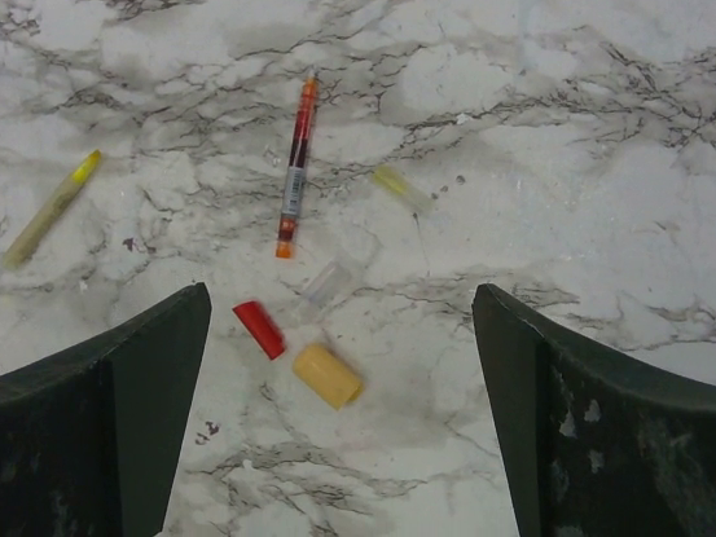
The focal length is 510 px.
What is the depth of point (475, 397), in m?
0.312
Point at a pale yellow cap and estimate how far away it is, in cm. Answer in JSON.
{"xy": [324, 374], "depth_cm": 30.8}
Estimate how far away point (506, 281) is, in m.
0.310
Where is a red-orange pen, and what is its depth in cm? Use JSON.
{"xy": [295, 177], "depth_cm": 31.9}
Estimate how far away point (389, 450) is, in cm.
32.0
